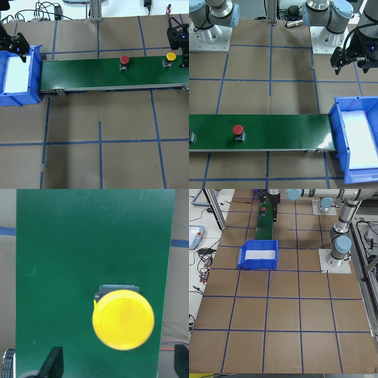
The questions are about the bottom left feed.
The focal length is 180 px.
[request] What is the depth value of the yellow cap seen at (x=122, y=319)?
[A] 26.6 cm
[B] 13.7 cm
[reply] [B]
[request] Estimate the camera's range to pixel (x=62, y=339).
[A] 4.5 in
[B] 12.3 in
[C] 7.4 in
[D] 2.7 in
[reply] [C]
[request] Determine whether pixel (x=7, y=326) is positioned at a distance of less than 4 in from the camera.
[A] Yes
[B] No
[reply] [B]
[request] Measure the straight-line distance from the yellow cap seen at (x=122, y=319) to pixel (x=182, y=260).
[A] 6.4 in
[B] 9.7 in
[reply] [A]
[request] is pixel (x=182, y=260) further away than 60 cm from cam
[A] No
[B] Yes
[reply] [A]
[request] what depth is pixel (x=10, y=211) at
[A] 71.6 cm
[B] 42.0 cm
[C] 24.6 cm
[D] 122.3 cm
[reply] [C]
